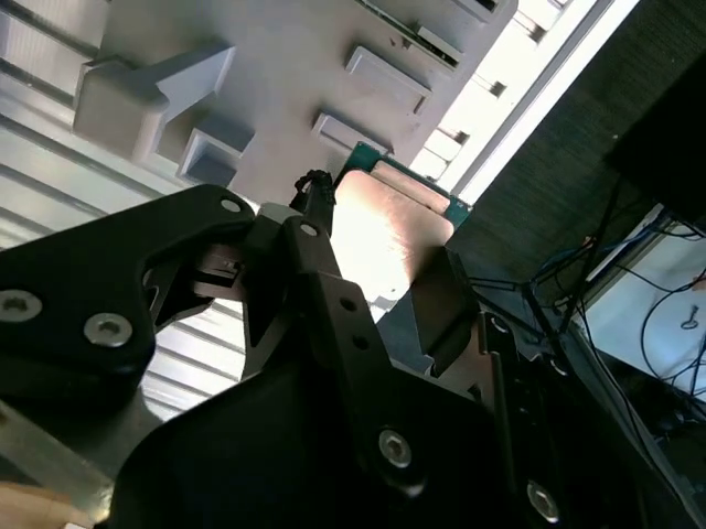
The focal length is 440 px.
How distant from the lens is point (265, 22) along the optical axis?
0.892 feet

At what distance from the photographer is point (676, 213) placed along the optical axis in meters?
0.91

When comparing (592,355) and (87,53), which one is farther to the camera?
(592,355)

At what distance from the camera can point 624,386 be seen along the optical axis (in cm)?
157.5

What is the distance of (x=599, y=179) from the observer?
120.5 centimetres

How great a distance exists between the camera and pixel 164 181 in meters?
0.34

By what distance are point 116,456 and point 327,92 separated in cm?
27.3

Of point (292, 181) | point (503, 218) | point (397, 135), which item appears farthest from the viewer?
point (503, 218)

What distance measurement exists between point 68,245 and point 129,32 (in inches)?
10.36

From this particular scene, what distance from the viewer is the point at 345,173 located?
0.14 metres

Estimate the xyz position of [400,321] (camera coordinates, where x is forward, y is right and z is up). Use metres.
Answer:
(1.492, 0.168, -0.205)

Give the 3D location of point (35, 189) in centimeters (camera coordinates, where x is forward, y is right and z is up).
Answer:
(34.1, -24.9, 5.7)

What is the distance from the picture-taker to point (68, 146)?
1.058 ft

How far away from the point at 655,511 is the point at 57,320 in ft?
0.36

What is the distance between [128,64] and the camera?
28.4cm

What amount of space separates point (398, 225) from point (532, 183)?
1.19 meters

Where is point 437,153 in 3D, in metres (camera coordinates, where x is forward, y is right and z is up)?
(0.324, 0.064, 0.080)

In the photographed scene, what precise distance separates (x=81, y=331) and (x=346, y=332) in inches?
1.69

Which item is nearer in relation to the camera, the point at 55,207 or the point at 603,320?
the point at 55,207

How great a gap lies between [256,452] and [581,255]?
1.31 meters

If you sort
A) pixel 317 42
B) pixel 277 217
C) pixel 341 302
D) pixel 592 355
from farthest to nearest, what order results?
pixel 592 355 → pixel 317 42 → pixel 277 217 → pixel 341 302

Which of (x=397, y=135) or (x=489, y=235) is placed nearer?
(x=397, y=135)

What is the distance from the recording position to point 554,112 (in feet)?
3.64
